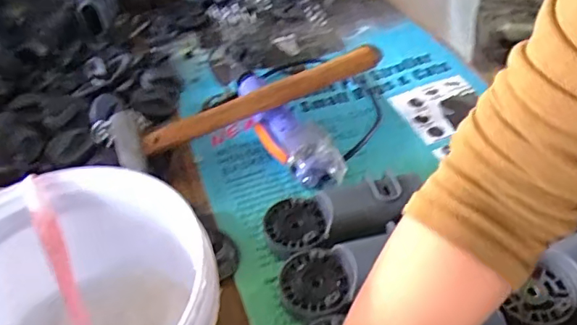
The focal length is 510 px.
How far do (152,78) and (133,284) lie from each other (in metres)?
0.36

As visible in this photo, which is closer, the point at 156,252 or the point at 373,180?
the point at 156,252

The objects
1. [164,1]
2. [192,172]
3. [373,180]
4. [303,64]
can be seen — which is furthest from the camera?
[164,1]

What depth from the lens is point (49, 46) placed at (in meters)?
0.73

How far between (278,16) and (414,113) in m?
0.32

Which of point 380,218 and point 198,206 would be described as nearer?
point 380,218

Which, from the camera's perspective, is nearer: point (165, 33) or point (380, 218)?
point (380, 218)

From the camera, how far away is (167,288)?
1.294 ft

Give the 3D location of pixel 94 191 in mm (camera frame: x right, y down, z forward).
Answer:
(-137, 21, 355)

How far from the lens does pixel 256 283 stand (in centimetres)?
47.8

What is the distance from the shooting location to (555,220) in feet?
0.92

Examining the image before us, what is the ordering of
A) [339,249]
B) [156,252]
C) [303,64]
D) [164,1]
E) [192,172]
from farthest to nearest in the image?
[164,1] > [303,64] > [192,172] > [339,249] > [156,252]

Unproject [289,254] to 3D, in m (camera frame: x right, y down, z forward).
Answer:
(0.001, 0.087, 0.484)

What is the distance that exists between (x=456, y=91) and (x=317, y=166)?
0.848 ft

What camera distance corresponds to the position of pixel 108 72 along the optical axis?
2.306 ft

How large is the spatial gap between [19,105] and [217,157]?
26.4cm

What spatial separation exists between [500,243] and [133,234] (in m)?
0.25

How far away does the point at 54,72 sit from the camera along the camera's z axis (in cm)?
69.2

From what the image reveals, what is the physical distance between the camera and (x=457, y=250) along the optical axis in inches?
11.17

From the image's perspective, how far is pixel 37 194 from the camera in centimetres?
34.4

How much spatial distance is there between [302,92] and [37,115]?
0.33 m

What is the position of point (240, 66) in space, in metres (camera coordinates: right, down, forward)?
(-0.068, -0.134, 0.712)

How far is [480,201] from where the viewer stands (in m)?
0.29
